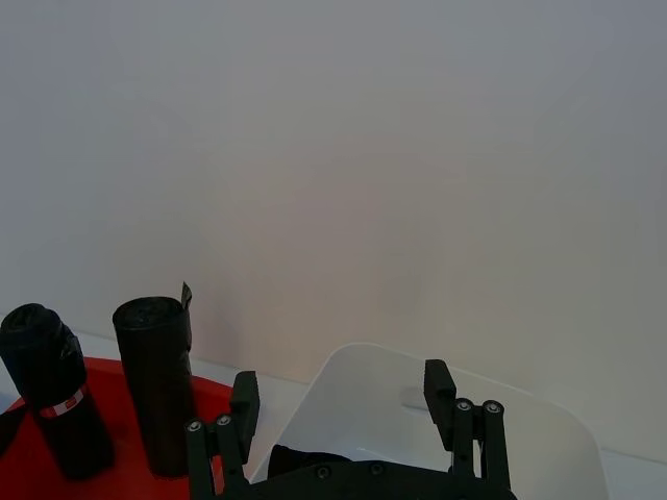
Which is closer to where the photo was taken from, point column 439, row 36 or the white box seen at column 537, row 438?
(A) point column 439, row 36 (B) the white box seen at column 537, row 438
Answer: A
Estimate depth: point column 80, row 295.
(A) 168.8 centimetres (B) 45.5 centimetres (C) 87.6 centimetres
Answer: B
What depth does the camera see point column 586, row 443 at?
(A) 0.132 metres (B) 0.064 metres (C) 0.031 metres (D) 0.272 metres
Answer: D
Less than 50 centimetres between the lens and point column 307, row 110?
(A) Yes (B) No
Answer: A
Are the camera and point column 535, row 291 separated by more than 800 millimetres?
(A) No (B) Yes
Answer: A
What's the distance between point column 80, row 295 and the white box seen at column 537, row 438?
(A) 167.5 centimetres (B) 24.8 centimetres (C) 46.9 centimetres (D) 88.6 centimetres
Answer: C
